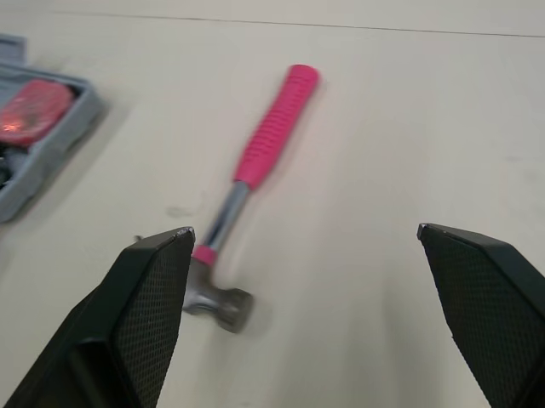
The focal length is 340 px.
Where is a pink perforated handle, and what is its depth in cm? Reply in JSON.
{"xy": [266, 144], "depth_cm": 20.3}
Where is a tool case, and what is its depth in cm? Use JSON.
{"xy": [35, 163], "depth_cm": 21.9}
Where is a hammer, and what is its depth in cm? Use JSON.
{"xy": [230, 305], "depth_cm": 15.8}
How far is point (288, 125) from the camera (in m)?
0.213
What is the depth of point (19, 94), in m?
0.254
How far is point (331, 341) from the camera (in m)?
0.149
